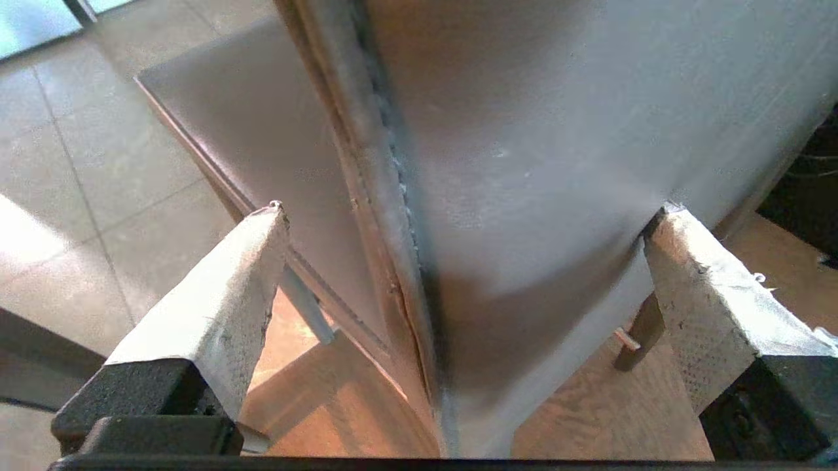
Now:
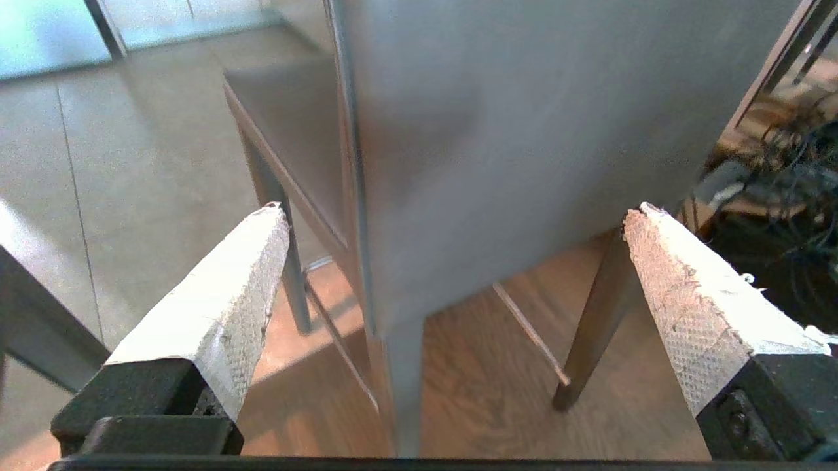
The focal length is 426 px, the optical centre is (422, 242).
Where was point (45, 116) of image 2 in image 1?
[28, 102]
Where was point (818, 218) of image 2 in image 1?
out of view
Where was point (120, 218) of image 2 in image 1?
[129, 203]
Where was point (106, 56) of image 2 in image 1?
[76, 26]
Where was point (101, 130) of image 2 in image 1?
[90, 109]
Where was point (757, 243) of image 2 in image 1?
out of view
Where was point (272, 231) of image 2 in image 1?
on the gripper
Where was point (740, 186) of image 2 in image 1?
out of view
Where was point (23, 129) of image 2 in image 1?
[9, 119]
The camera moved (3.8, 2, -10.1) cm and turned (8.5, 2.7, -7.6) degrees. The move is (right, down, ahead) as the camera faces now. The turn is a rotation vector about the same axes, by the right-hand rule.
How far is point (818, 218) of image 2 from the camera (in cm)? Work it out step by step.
In image 1: out of view, so can't triangulate
Depth ~ 77.8 cm
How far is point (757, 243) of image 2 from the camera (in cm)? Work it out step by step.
In image 1: out of view, so can't triangulate
Depth ~ 80.9 cm
